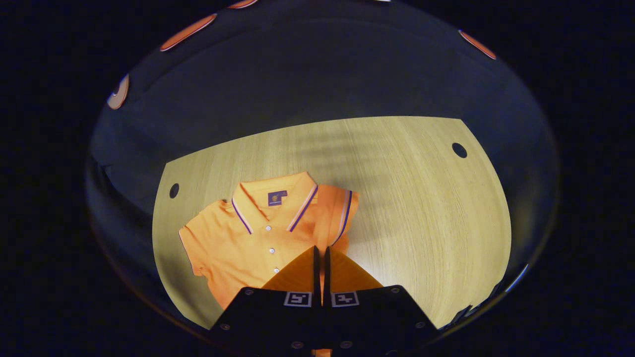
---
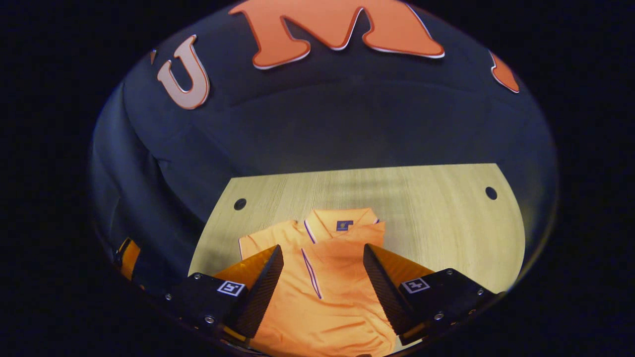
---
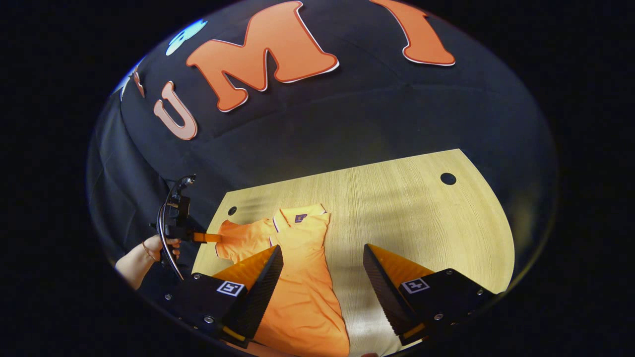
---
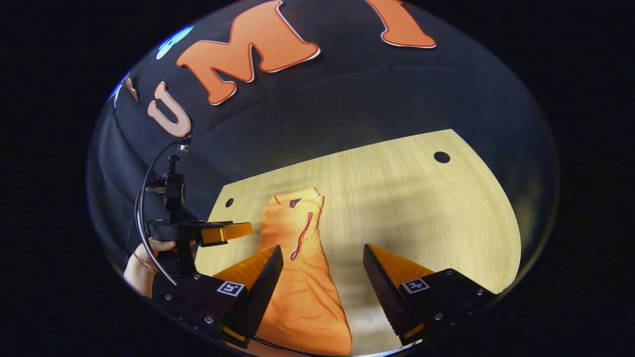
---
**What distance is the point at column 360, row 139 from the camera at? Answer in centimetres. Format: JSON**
{"result_cm": 51.8}

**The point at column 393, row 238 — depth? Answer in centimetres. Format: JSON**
{"result_cm": 30.3}

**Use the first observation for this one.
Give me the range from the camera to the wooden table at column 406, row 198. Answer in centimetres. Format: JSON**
{"result_cm": 27.6}

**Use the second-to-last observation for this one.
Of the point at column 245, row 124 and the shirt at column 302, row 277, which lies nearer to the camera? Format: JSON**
{"result": "shirt at column 302, row 277"}

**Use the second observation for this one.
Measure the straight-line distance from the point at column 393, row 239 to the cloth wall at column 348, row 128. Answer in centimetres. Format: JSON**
{"result_cm": 31.5}

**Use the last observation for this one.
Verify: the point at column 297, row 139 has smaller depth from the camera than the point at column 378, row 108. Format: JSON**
{"result": false}

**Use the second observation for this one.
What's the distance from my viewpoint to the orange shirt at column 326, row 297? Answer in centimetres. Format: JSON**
{"result_cm": 24.3}

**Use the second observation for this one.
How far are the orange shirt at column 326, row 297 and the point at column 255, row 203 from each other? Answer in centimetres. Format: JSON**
{"result_cm": 40.3}

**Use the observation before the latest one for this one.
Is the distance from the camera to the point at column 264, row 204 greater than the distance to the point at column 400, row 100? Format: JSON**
{"result": true}

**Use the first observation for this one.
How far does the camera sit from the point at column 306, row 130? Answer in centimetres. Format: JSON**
{"result_cm": 38.1}

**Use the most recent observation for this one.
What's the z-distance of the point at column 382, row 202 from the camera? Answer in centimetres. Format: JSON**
{"result_cm": 37.9}

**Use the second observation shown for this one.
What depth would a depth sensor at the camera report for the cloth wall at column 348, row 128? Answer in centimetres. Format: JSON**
{"result_cm": 36.3}

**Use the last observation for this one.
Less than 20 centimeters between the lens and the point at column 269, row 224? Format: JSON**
{"result": false}

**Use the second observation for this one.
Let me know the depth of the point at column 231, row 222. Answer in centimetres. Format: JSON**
{"result_cm": 46.9}

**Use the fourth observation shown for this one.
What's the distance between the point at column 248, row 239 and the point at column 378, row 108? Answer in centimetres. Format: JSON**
{"result_cm": 60.9}

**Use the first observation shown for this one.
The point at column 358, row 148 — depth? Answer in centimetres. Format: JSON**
{"result_cm": 34.1}

